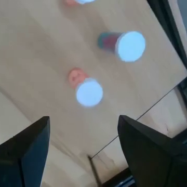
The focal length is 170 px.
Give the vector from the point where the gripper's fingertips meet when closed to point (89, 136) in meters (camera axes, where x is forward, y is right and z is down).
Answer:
(0.152, -0.002, 0.048)

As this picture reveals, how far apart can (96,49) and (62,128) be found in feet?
0.39

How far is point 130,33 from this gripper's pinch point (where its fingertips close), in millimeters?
91

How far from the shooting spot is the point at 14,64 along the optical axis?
18.6 centimetres

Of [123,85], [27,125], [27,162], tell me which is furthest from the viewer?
[27,125]

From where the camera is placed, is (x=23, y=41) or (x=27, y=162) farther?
(x=23, y=41)

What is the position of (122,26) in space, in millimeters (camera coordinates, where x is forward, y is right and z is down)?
(209, 33, -80)

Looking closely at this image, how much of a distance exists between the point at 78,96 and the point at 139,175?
0.09 metres

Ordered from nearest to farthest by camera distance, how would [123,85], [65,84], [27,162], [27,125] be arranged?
[27,162] → [65,84] → [123,85] → [27,125]

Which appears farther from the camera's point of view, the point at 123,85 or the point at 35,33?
the point at 123,85

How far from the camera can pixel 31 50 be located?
0.19m

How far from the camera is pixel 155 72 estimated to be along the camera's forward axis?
0.825ft

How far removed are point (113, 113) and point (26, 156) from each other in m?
0.20

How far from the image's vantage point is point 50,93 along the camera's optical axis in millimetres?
214

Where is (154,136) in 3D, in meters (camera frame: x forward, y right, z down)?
(0.079, 0.026, 0.019)

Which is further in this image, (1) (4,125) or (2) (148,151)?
(1) (4,125)

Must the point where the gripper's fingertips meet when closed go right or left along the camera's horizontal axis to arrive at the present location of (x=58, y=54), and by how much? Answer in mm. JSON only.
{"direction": "left", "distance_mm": 36}

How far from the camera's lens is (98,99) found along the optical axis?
6.59 inches

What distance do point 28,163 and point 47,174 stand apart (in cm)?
30.0

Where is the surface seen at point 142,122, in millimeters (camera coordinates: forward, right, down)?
(344, 92, 56)

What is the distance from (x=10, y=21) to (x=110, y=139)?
21.9 cm

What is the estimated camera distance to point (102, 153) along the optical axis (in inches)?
13.72

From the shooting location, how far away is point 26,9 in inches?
6.63

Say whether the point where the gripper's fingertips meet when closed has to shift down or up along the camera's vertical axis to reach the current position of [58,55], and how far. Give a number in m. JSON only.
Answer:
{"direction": "up", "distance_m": 0.064}

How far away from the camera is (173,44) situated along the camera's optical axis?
275 mm

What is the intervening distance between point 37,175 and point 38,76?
0.14m

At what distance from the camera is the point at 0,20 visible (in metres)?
0.16
